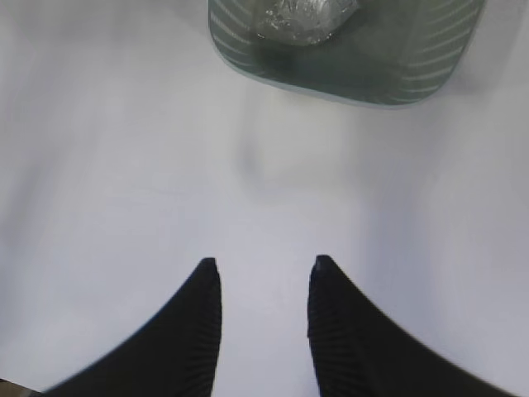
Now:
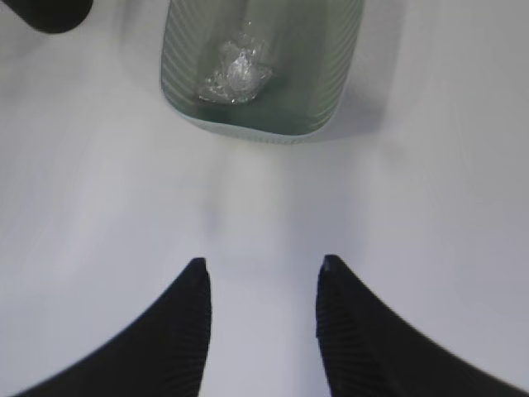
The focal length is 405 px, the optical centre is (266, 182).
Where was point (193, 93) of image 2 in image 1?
[249, 29]
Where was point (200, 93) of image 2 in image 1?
[258, 30]
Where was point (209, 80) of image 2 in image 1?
[271, 13]
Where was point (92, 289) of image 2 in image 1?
[128, 260]
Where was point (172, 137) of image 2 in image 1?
[220, 86]
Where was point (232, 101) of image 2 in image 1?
[299, 41]
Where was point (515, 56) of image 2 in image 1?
out of view
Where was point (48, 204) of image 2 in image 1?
[77, 160]
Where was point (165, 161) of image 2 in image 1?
[211, 117]
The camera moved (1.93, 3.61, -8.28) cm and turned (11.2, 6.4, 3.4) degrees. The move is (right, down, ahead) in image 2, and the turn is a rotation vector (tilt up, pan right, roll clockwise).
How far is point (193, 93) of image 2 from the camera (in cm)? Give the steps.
Same point in image 1: (249, 29)
Lens distortion: small
Corrected for the turn = (249, 29) rotated by (-11.2, -6.4, -3.4) degrees = (199, 116)
Shift in y = 116 − 93 = 23 px
Pixels from centre = 116 − 182 = -66 px
Depth = (focal length × move down − pixels from centre × move ahead) / shift = (405 × 3.61 − (-66) × (-8.28)) / 23 = (1462.05 − 546.48) / 23 = 915.57 / 23 = 39.8 cm
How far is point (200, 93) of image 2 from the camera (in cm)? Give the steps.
Same point in image 1: (258, 30)
Lens distortion: small
Corrected for the turn = (258, 30) rotated by (-11.2, -6.4, -3.4) degrees = (208, 116)
Shift in y = 116 − 93 = 23 px
Pixels from centre = 116 − 182 = -66 px
Depth = (focal length × move down − pixels from centre × move ahead) / shift = (405 × 3.61 − (-66) × (-8.28)) / 23 = (1462.05 − 546.48) / 23 = 915.57 / 23 = 39.8 cm
